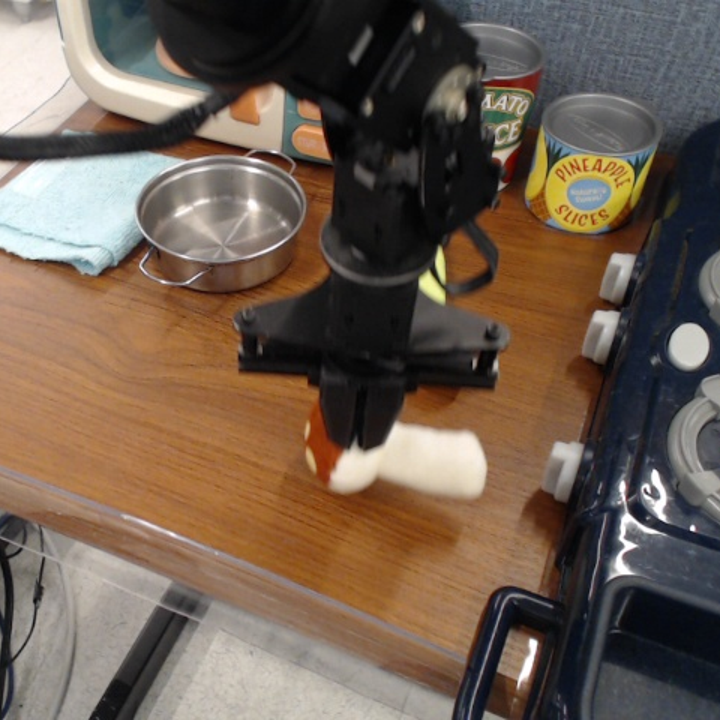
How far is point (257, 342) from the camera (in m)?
0.35
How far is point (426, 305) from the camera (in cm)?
34.8
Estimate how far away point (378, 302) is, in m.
0.32
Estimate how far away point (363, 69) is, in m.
0.23
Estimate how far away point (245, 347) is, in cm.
35.8
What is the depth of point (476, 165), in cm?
27.6
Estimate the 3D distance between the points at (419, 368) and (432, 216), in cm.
9.0
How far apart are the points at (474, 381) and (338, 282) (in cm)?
7.9
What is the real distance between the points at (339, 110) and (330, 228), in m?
0.09
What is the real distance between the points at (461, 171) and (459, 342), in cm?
8.1
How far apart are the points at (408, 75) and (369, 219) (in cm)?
6.7
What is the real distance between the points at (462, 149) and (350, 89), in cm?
5.4
